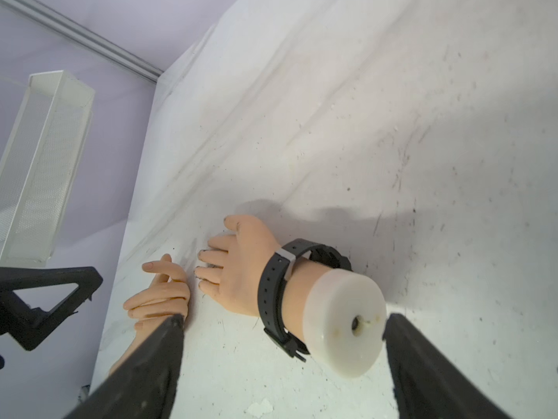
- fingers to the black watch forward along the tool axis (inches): 2.6
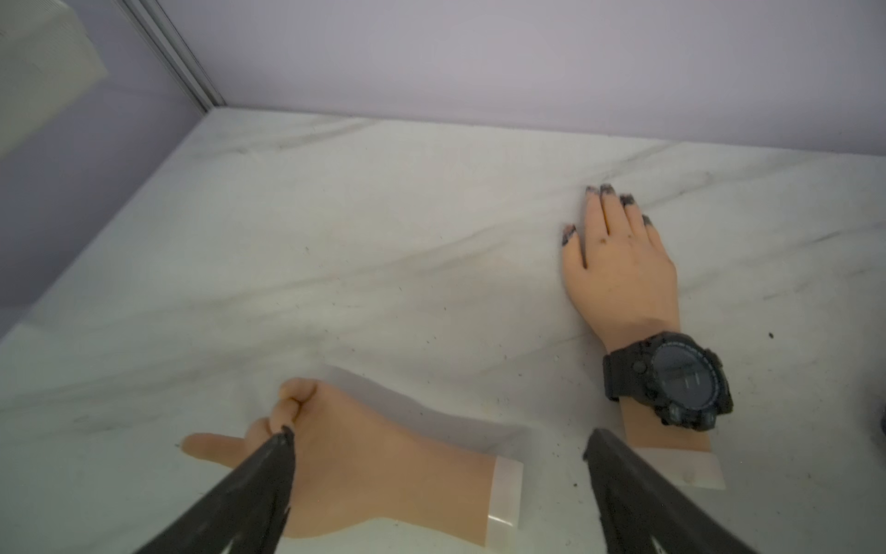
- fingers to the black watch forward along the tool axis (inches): 3.3
